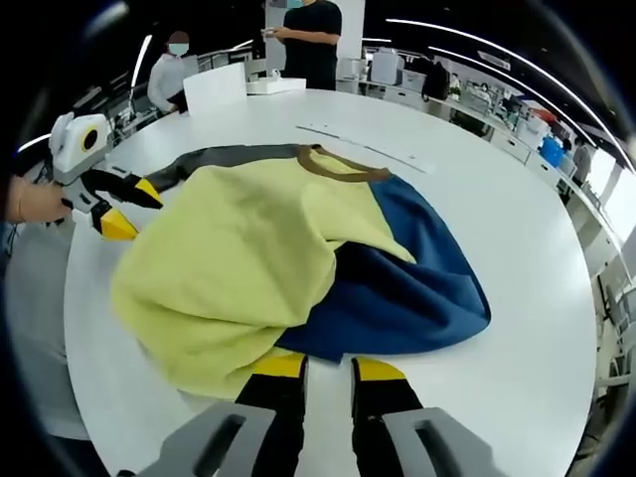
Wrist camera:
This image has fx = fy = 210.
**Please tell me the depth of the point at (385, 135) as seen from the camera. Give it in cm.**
37.5 centimetres or so.

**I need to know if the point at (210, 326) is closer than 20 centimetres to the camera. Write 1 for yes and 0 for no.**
1

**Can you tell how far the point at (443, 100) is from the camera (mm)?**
1411 millimetres from the camera.

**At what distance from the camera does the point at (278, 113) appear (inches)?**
Around 19.1 inches.

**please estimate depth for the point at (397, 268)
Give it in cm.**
Close to 14.0 centimetres.

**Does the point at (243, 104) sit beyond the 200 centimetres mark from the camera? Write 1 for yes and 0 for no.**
0

